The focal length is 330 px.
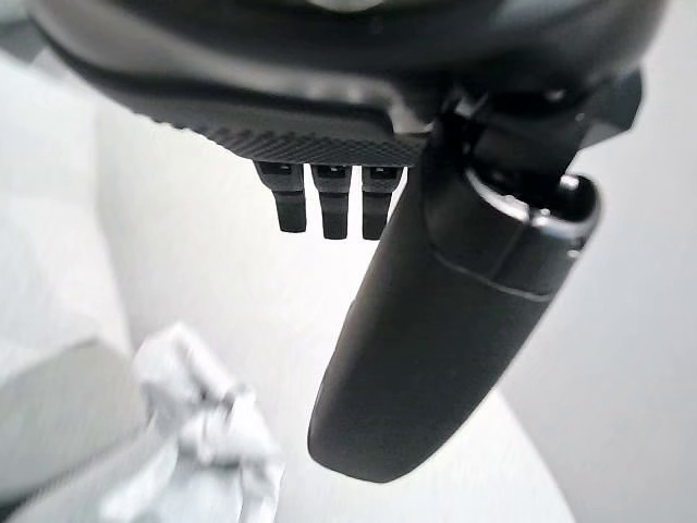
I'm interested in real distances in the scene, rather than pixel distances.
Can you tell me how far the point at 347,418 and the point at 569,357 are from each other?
53.8cm

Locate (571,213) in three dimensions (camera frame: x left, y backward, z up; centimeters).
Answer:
(-3.2, -5.1, 0.9)

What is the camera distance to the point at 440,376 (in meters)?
0.062

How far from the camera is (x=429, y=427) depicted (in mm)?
69

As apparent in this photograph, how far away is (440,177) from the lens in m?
0.050

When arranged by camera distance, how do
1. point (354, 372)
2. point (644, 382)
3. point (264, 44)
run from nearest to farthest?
point (264, 44), point (354, 372), point (644, 382)

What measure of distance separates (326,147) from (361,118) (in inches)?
0.59

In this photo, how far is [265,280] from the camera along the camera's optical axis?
0.440 metres

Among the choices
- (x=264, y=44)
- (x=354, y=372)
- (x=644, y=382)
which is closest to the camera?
(x=264, y=44)

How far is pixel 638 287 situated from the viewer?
0.492m

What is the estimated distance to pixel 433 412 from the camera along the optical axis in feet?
0.219

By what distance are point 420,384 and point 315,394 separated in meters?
0.357

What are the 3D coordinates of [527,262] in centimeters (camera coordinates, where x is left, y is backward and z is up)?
(-2.5, -5.0, 0.2)

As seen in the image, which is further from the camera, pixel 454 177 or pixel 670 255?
pixel 670 255

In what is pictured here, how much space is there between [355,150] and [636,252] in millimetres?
592

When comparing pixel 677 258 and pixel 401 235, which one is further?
pixel 677 258

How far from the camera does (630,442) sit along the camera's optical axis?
0.471m

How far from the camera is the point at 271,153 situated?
7.3 cm

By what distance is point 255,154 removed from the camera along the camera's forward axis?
73 mm

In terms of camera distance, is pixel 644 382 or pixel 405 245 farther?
pixel 644 382

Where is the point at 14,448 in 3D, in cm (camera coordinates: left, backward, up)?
(19.9, -18.4, -9.9)

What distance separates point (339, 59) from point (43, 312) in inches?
11.07

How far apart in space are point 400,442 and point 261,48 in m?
0.077
